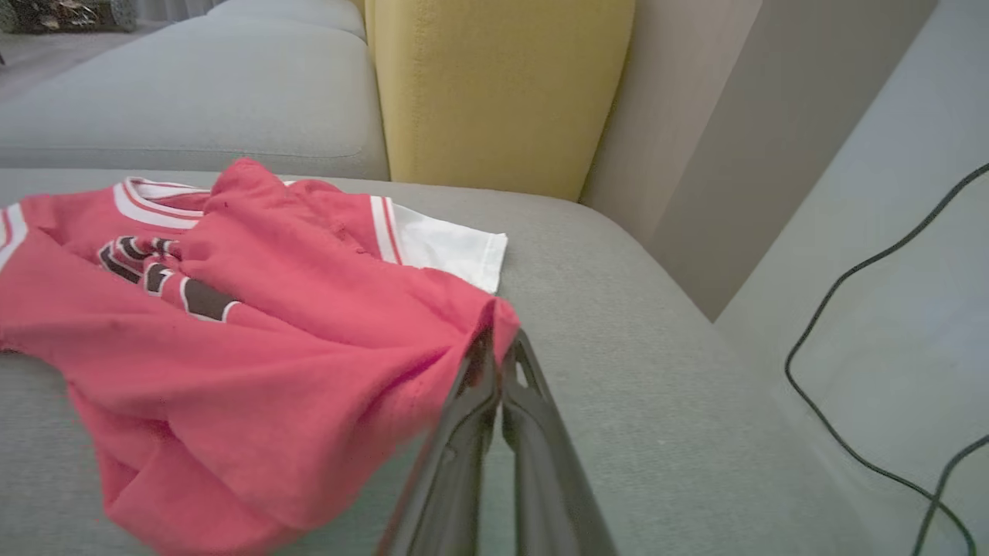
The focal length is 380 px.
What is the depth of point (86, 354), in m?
0.147
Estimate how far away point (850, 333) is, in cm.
48.4
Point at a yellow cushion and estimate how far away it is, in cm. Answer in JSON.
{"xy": [495, 85], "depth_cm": 48.4}
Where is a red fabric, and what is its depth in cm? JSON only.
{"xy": [255, 325], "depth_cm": 15.3}
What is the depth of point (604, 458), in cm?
22.1
